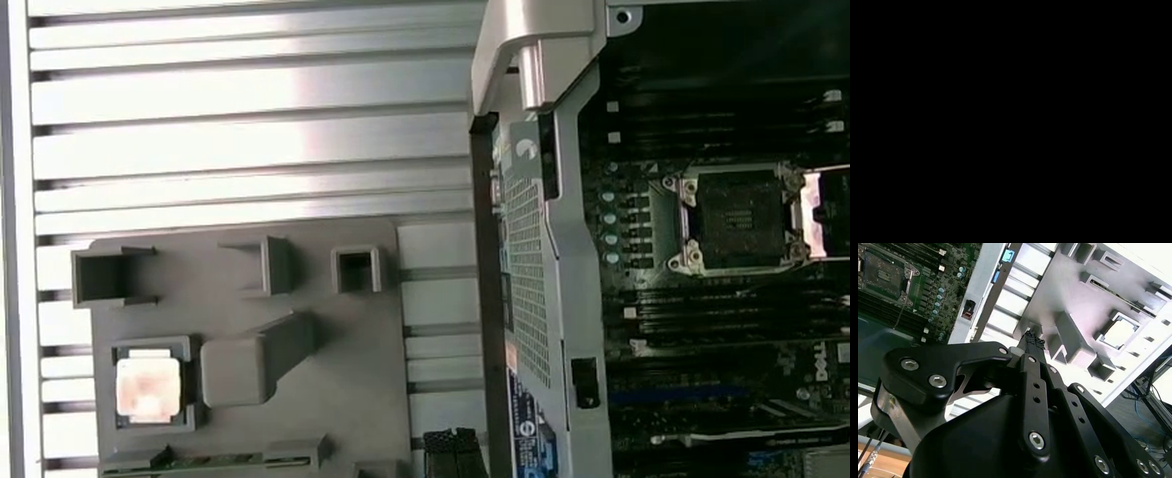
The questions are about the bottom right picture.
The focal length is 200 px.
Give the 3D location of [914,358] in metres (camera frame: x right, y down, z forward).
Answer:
(-0.040, -0.001, 0.079)

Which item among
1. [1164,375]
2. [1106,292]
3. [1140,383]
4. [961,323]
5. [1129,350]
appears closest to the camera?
[961,323]

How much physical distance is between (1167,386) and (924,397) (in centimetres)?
168.9

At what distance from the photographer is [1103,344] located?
0.387 meters

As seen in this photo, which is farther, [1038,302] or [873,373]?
[1038,302]

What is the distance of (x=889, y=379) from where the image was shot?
0.071 meters

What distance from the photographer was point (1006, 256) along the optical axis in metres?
0.190

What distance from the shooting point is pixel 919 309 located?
1.102ft

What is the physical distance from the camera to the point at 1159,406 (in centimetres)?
113.9

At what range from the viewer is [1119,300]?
0.340m

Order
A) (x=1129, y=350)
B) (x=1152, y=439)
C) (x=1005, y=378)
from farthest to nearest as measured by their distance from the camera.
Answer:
(x=1152, y=439) > (x=1129, y=350) > (x=1005, y=378)

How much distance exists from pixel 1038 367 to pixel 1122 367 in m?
0.384

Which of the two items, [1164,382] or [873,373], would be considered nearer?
[873,373]

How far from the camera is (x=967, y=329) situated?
0.651ft

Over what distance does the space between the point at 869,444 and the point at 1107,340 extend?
0.597 metres

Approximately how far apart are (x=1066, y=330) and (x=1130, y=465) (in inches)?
9.97

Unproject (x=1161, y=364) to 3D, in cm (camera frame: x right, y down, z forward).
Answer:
(85.4, 2.6, 111.2)

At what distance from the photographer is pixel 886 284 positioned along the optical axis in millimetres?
318

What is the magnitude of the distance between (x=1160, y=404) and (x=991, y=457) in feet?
4.628

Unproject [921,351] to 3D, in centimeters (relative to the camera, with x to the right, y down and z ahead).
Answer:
(-4.0, -0.3, 8.3)

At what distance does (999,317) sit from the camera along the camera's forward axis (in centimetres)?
36.8

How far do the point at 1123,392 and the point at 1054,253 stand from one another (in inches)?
60.18

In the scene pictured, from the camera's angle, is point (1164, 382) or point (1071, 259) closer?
point (1071, 259)
